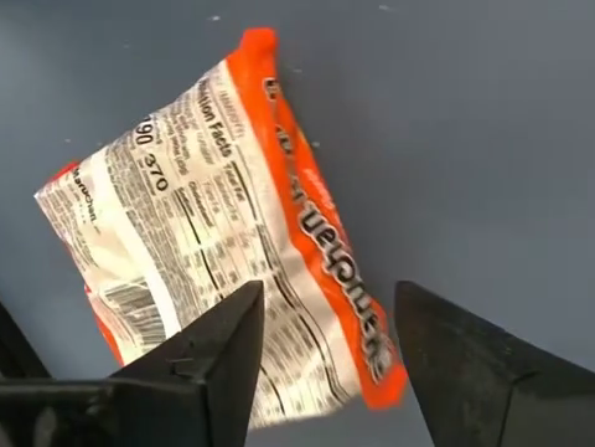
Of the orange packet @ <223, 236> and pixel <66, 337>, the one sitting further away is pixel <66, 337>.
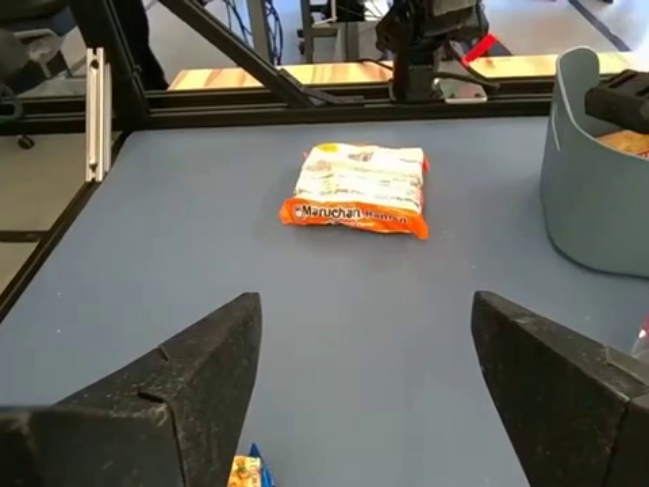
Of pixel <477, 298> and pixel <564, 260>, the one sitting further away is pixel <564, 260>.
